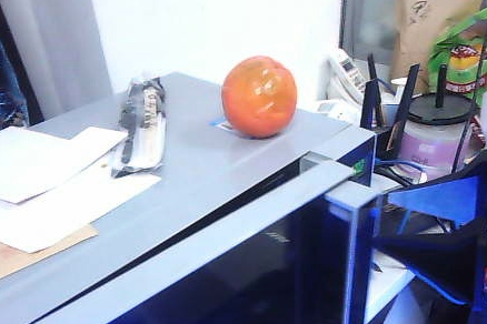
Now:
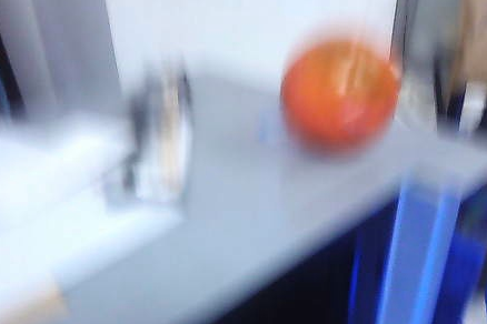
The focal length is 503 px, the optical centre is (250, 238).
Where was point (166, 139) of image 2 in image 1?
[147, 128]
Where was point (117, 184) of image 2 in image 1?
[117, 160]
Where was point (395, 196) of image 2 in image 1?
[296, 160]
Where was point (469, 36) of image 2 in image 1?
[403, 22]
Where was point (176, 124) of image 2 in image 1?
[154, 118]
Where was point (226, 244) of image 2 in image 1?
[186, 192]
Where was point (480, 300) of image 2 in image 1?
hidden
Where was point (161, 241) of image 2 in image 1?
[147, 192]
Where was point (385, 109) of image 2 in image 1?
[287, 103]
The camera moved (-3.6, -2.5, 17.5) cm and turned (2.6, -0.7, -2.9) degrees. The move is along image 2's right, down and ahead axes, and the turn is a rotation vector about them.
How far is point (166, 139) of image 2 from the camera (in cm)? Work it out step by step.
Same point in image 1: (147, 128)
Lens distortion: small
Corrected for the turn = (147, 128) rotated by (-2.6, 0.7, 2.9) degrees = (159, 147)
Parallax in y = 147 - 139 = 8 px, too small to triangulate
Depth ≈ 34.7 cm
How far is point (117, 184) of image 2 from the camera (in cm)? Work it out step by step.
Same point in image 1: (117, 160)
Lens distortion: small
Corrected for the turn = (117, 160) rotated by (-2.6, 0.7, 2.9) degrees = (128, 177)
Parallax in x = 128 - 117 = 11 px
Pixels from centre = 128 - 250 = -122 px
Depth = (focal length · move right - pixels from centre · move ahead) / parallax = (503 · (-3.6) - (-122) · 17.5) / 11 = (-1810.8 - (-2135)) / 11 = 324.2 / 11 = 29.5 cm
